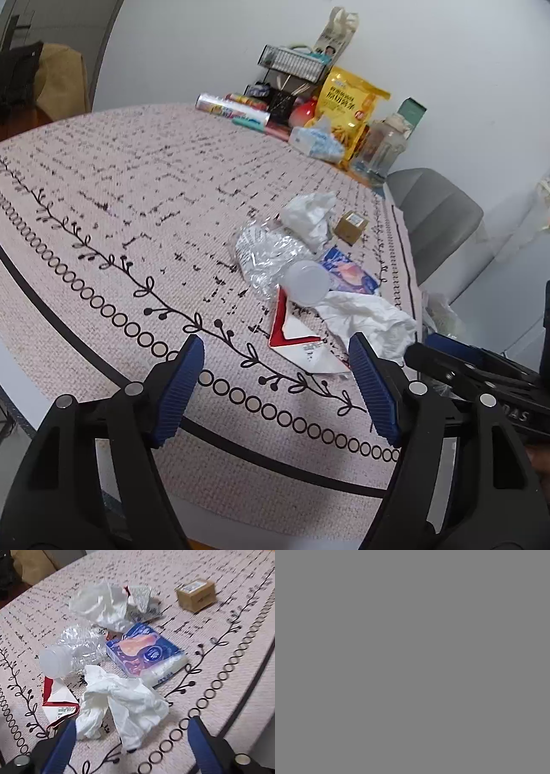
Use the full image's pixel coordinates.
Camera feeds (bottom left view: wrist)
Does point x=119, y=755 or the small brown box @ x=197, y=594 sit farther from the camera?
Of the two, point x=119, y=755 and the small brown box @ x=197, y=594, the farther is the small brown box @ x=197, y=594.
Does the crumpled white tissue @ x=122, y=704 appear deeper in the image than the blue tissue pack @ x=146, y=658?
Nope
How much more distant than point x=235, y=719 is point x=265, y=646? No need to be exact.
With point x=235, y=719 set to zero depth, point x=265, y=646 sits at 0.04 meters.
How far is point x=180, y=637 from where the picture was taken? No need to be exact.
The estimated depth of point x=180, y=637 from the camera is 0.23 meters.
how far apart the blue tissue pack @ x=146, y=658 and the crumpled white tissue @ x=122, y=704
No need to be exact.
Taking depth into account, the blue tissue pack @ x=146, y=658 and the crumpled white tissue @ x=122, y=704 are 0.06 meters apart.
